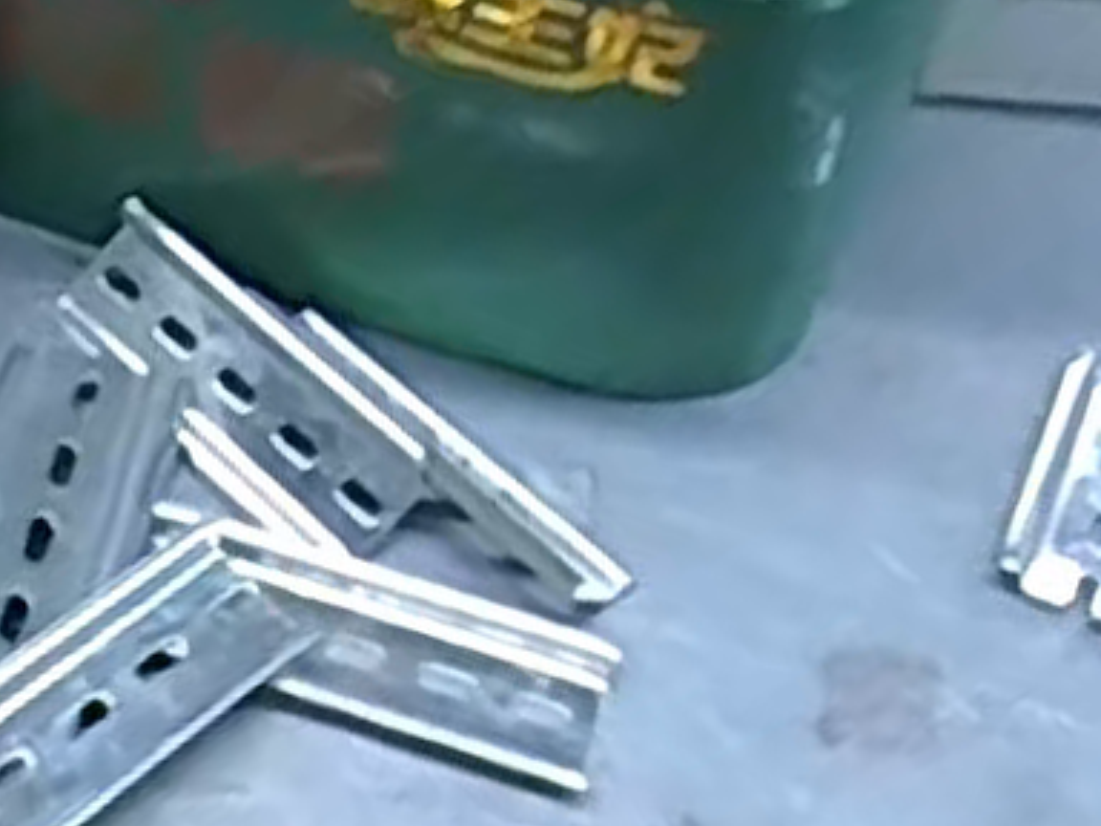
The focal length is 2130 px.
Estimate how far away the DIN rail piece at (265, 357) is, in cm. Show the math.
Opposite edges: (103, 244), (411, 515)
True size ~ 9.2 cm
Apparent size = sqrt((411 - 103)**2 + (515 - 244)**2) = 410 px
Distance = focal length * true size / apparent size = 2130 * 9.2 / 410 = 47.8 cm
